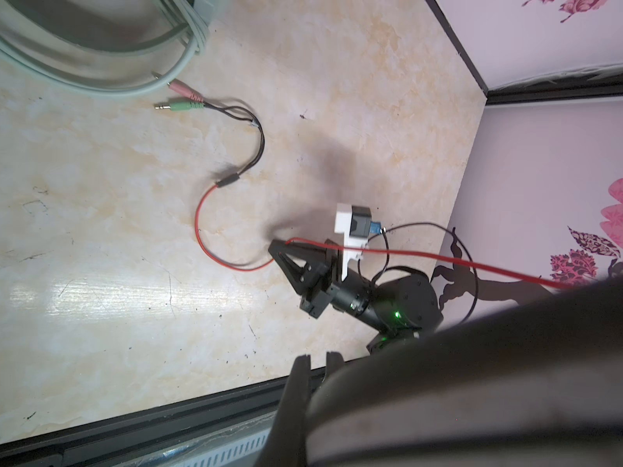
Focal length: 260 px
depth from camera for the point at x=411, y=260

Approximately 67.2 cm

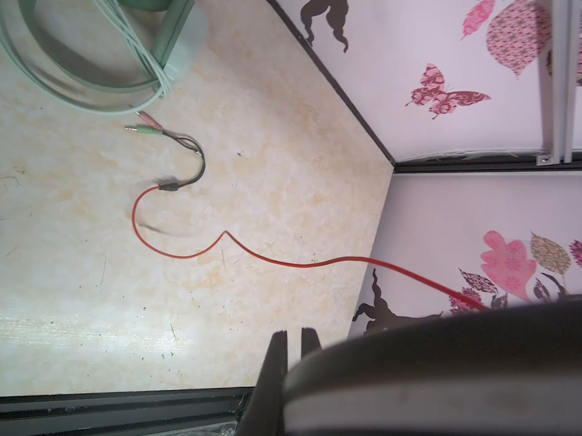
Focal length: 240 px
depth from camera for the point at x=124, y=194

Approximately 35.9 cm

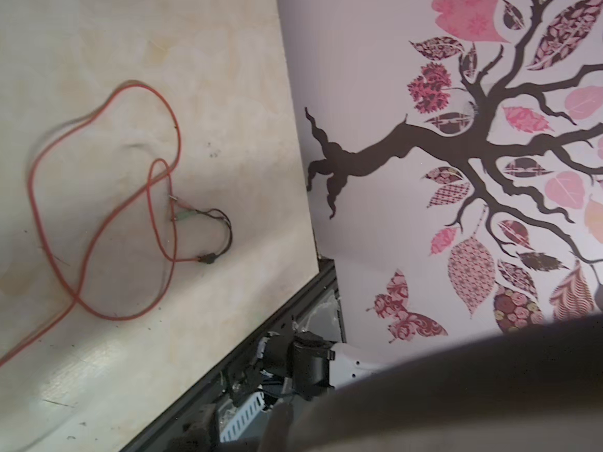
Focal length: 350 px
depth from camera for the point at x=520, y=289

Approximately 68.4 cm

